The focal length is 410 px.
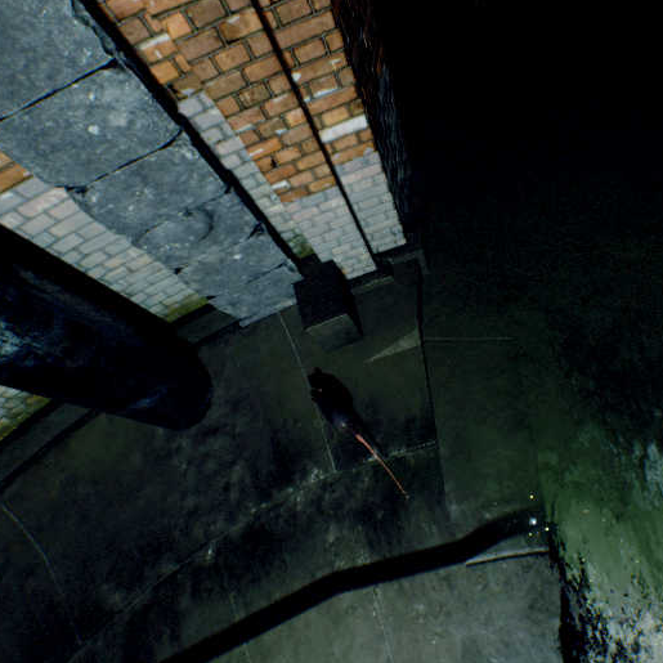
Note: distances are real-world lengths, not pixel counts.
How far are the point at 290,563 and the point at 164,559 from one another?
98 cm

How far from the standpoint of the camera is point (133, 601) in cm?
338

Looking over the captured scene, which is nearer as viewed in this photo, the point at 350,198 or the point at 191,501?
the point at 350,198

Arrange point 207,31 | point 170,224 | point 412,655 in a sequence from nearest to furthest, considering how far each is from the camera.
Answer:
point 207,31 → point 170,224 → point 412,655

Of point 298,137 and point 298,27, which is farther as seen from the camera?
point 298,137

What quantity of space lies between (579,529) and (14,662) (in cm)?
418

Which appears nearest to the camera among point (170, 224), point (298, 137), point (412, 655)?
point (298, 137)

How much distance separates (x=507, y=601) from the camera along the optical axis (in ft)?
8.48

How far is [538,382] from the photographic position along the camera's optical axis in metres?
3.12

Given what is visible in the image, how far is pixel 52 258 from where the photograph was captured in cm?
255

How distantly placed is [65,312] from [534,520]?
3.12 meters

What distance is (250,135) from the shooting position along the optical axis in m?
2.07

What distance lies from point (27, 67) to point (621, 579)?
13.4 feet

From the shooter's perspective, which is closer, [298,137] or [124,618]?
[298,137]

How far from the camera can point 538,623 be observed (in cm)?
251

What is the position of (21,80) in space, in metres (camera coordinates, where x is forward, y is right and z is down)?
(1.59, -1.16, -0.95)

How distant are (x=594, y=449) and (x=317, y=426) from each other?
2.01 metres

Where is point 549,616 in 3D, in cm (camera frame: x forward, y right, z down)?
(251, 133, 171)

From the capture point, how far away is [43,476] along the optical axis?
3.63 m

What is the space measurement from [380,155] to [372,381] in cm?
165

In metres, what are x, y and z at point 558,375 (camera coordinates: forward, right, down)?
(3.09, 1.77, 0.33)

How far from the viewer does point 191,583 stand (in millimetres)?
3288

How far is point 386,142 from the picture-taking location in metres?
2.73
